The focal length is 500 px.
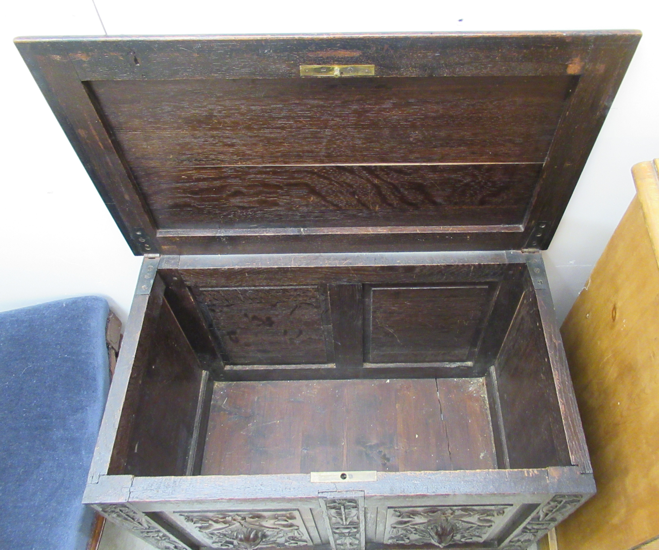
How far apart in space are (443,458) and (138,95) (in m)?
1.15

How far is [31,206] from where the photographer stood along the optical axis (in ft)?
3.75

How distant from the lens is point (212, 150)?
0.95 m

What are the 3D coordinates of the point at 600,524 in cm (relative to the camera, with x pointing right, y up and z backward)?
(56, -52, -104)

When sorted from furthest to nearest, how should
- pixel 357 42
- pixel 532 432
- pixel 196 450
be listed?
pixel 196 450 > pixel 532 432 > pixel 357 42

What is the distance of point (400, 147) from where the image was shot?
954 millimetres

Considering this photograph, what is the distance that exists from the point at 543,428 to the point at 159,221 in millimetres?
952

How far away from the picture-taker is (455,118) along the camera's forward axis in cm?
90

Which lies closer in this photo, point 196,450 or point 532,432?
point 532,432

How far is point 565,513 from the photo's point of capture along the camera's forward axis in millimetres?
1005

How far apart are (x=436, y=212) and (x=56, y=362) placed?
1058 mm

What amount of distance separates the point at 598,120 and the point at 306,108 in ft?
1.70

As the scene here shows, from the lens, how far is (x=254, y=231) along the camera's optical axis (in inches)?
44.4

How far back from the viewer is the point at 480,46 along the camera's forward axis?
2.57 feet

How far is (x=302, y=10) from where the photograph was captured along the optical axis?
2.62ft

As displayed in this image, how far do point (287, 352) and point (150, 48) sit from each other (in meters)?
0.89

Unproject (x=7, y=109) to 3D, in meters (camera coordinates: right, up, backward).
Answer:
(-0.60, 0.31, -0.94)

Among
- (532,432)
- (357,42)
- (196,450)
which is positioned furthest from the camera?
(196,450)

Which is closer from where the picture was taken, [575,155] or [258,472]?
[575,155]

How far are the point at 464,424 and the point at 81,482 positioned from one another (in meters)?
1.00

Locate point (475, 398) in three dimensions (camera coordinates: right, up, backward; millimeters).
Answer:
(426, -361, -1464)

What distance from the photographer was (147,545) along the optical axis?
140cm
